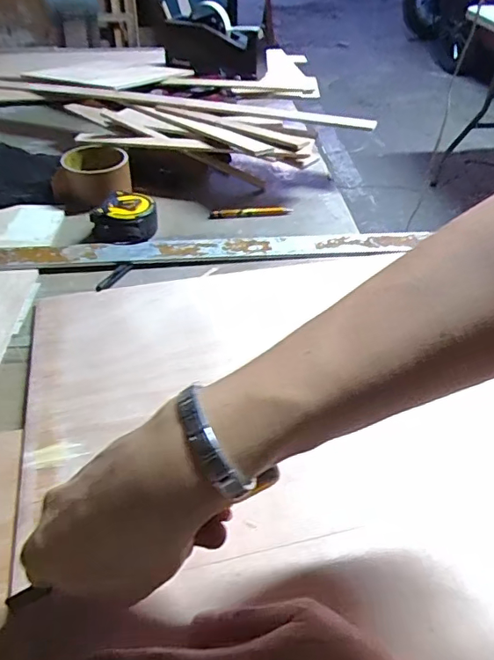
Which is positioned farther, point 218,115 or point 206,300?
point 218,115

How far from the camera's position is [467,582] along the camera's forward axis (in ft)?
1.01

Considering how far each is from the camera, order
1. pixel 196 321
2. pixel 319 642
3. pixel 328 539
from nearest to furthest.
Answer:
pixel 319 642 < pixel 328 539 < pixel 196 321

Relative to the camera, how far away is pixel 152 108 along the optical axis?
29.53 inches

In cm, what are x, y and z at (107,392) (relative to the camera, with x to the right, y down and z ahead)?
(-11.3, 5.1, 41.3)

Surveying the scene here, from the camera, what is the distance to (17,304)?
50.3 centimetres

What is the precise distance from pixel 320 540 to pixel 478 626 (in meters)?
0.10

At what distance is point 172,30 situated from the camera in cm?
102.9

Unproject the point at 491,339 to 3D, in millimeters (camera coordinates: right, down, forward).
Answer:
(105, 4, 219)

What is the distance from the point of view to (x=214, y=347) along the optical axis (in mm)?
462

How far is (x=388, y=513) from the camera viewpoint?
0.34 m

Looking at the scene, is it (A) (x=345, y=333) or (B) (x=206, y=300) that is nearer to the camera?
(A) (x=345, y=333)

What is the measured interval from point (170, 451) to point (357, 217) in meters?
2.07

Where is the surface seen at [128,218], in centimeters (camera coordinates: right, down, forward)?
(-13.4, -12.6, 57.8)

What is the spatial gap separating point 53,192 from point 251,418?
1.768ft

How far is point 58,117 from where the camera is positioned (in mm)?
880

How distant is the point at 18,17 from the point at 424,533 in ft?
7.67

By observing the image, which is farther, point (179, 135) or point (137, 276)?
point (179, 135)

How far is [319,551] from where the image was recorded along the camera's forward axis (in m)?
0.32

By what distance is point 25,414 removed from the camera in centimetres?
39.9

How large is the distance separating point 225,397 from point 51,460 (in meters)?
0.21

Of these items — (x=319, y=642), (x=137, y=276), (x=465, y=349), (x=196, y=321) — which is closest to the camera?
(x=465, y=349)

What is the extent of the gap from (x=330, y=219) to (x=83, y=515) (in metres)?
0.51
